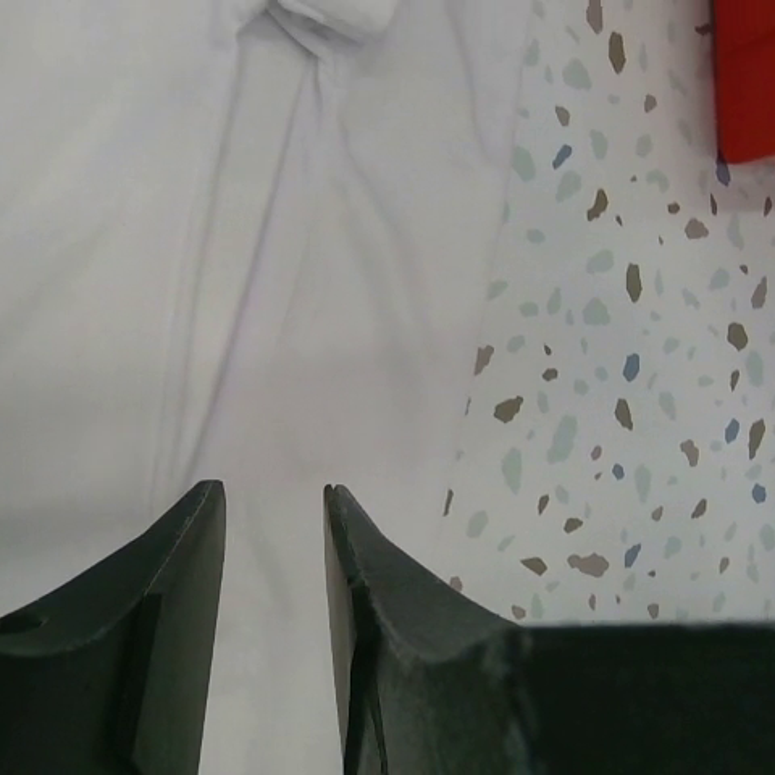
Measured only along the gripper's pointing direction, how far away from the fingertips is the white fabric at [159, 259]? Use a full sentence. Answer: The white fabric at [159, 259] lies ahead of the gripper tips, along the gripper axis, by 10.8 centimetres.
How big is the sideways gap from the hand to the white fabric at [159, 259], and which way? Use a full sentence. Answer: The left/right gap between the gripper fingers and the white fabric at [159, 259] measures 4.5 centimetres to the left.
